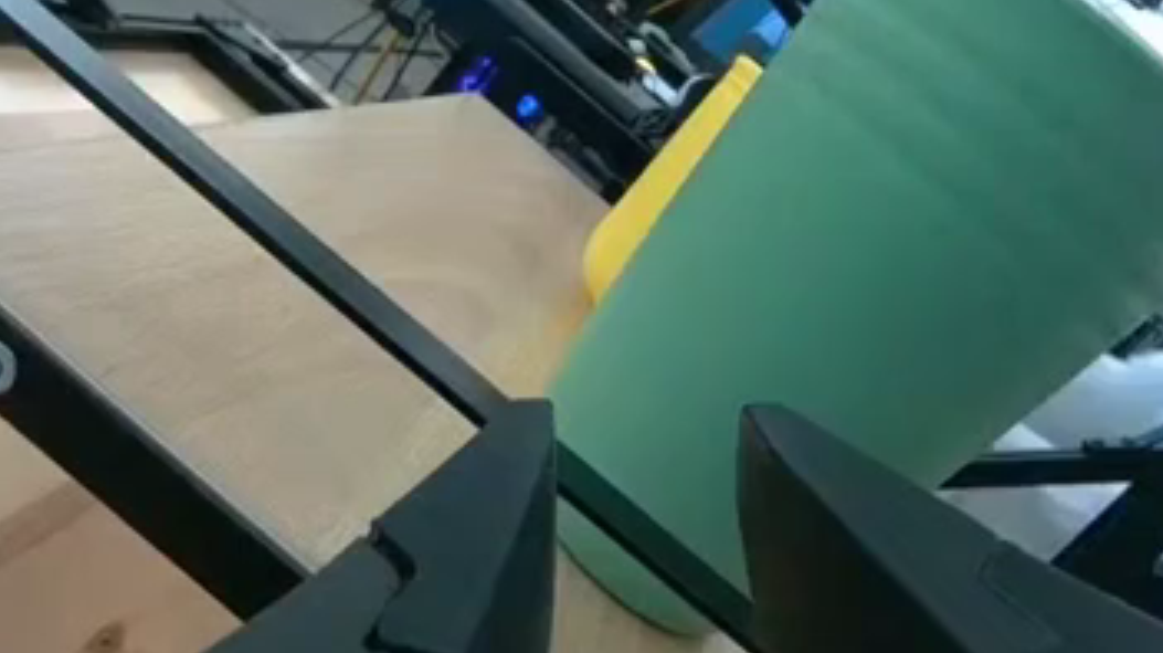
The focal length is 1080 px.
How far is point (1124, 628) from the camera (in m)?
0.06
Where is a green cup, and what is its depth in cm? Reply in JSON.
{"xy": [909, 250], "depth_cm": 16.9}
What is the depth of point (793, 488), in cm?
8.7
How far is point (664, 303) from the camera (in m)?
0.19
